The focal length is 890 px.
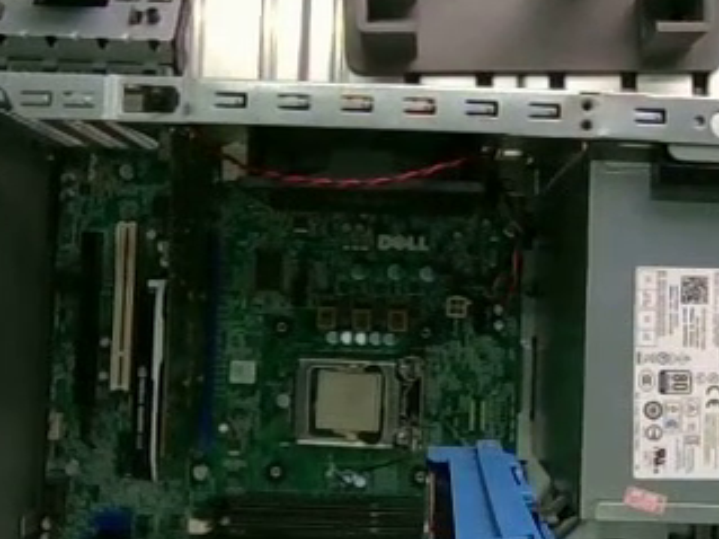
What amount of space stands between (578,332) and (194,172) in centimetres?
20.2

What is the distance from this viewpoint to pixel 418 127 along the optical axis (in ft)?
1.019

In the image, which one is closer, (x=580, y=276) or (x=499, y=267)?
(x=580, y=276)

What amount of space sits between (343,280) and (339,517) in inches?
4.77

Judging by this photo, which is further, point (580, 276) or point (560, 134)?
point (580, 276)

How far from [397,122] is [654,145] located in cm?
9.3

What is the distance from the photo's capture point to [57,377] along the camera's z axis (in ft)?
1.555

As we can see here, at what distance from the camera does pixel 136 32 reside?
360 mm

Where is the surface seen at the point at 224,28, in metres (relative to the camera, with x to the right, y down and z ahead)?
(-0.073, -0.131, 0.495)

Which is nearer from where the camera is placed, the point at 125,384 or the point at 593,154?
the point at 593,154

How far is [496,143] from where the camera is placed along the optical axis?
1.085 feet

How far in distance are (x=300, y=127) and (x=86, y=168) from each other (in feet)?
0.665

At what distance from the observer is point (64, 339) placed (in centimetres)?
47.5

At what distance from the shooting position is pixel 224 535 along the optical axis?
45.7 cm

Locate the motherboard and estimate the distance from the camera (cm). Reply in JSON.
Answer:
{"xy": [327, 337], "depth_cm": 46.0}

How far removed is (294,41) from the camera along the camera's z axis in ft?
1.615

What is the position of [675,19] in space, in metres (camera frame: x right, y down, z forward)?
(0.167, -0.132, 0.458)

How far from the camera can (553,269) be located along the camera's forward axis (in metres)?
0.415
